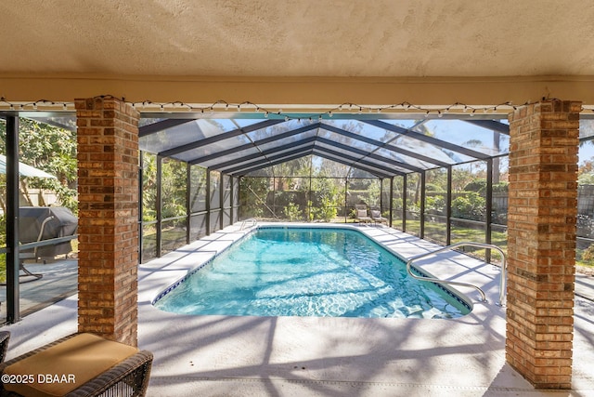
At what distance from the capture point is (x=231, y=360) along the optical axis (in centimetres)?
259

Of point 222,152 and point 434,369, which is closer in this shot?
point 434,369

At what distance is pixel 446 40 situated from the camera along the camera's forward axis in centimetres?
180

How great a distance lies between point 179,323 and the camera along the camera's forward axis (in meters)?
3.29

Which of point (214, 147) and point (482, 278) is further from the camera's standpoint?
point (214, 147)

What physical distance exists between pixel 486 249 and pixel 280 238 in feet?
21.3

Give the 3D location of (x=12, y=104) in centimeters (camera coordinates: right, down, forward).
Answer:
(-245, -81, 245)

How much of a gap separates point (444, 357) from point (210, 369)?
7.03 feet

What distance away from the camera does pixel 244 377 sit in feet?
7.77

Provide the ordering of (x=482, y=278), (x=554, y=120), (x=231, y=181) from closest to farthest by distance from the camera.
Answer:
1. (x=554, y=120)
2. (x=482, y=278)
3. (x=231, y=181)

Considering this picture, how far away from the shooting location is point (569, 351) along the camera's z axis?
2273 mm

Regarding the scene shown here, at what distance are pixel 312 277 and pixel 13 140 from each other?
5085mm

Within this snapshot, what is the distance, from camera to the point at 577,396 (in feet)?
7.16

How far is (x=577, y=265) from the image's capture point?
4871 millimetres

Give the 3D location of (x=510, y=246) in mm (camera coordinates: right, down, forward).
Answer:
(1900, 431, 2539)

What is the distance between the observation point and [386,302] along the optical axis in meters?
4.88

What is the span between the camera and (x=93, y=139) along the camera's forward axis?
235cm

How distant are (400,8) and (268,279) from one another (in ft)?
17.4

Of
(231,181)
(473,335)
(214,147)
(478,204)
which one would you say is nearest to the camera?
(473,335)

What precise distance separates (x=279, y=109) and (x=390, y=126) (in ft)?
11.3

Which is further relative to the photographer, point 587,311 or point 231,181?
point 231,181

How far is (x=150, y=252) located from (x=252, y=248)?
3303 millimetres

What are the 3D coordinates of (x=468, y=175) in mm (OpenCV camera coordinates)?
(5316, -720, 8836)
